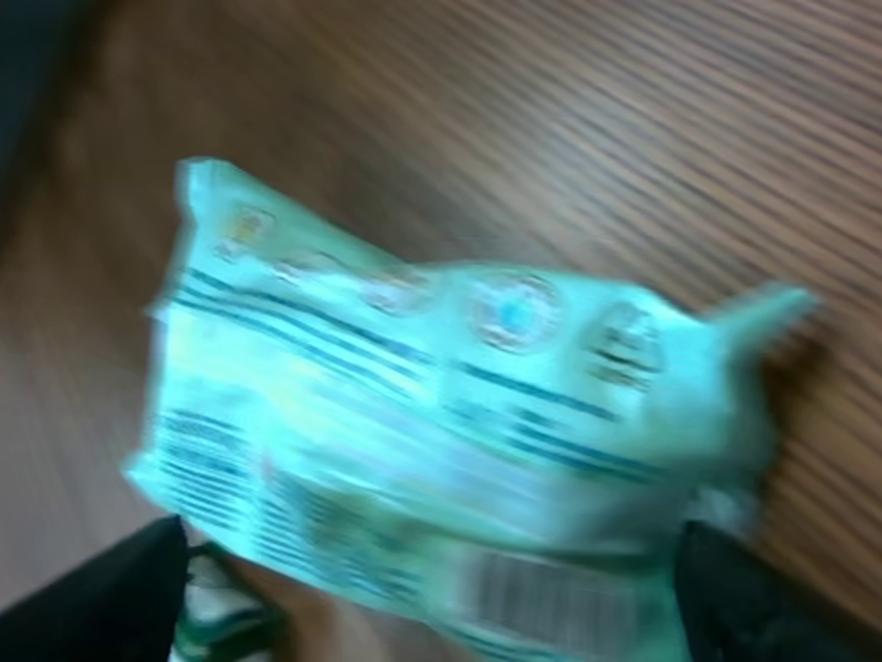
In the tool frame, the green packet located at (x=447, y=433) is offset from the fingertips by 0.2 cm to the right, 2.3 cm up and 0.1 cm back.
